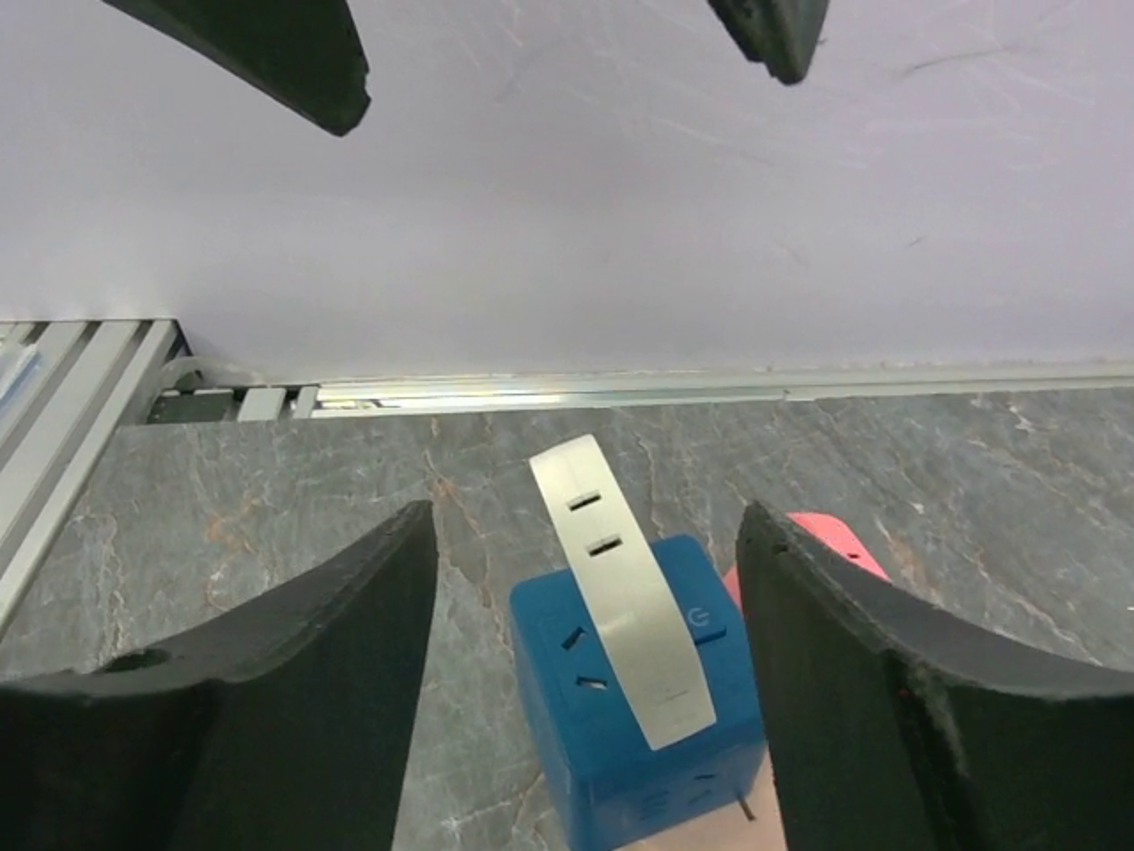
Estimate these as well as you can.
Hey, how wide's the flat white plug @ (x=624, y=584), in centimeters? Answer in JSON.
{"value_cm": 1.6}

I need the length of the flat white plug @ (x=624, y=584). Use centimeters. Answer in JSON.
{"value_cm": 7.0}

